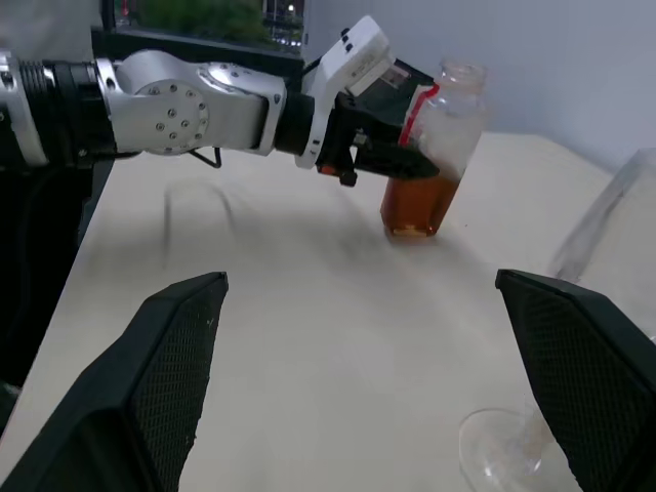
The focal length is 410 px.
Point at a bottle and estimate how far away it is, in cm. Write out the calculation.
Position in the image: (449, 122)
Endpoints: (402, 235), (473, 66)
Span in pixels = √((473 − 402)² + (235 − 66)²) = 183 px
Actual span ≈ 16.8 cm
Depth = focal length × actual span ÷ span in pixels = 410 × 16.8 ÷ 183 = 37.6 cm
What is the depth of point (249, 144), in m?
0.335
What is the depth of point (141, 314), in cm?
7.4
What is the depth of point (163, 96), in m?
0.277
